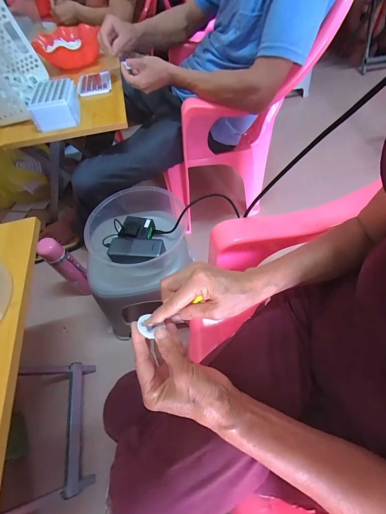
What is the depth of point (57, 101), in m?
0.53
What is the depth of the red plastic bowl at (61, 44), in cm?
75.9
